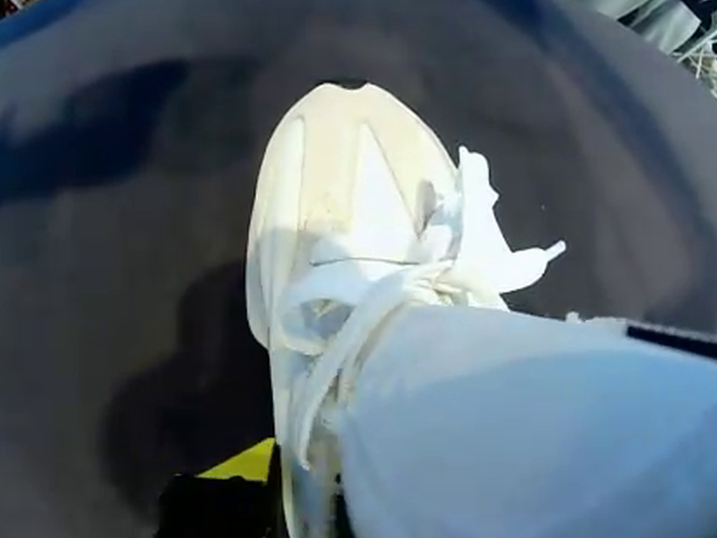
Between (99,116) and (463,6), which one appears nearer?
(99,116)

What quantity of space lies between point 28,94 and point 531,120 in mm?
369

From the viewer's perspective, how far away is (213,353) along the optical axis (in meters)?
0.164

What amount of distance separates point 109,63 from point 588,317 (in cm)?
36.5

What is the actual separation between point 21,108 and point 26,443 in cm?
23.9

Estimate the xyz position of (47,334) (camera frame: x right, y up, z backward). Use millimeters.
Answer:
(-173, -34, -148)

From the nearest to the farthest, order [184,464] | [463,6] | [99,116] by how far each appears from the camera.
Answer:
[184,464], [99,116], [463,6]

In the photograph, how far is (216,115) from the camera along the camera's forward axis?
0.185 metres

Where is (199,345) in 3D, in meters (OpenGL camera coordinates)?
(-0.077, -0.037, -0.164)

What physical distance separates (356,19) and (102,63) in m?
0.180

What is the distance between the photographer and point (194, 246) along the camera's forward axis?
0.171 m

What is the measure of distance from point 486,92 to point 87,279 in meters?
0.274

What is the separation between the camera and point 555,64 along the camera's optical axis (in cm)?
24.5

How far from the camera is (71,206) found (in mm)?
162

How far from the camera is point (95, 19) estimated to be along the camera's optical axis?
0.184 meters

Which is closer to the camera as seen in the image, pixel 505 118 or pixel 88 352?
pixel 88 352

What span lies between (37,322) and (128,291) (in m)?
0.068

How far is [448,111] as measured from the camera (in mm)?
211

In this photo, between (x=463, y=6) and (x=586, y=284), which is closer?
(x=586, y=284)

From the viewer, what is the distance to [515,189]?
210mm

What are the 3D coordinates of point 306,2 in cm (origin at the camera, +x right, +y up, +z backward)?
(-2.9, 19.4, -21.2)

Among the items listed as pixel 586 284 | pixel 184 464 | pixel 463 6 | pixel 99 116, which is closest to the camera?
pixel 184 464

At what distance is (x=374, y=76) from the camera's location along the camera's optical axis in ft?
0.678
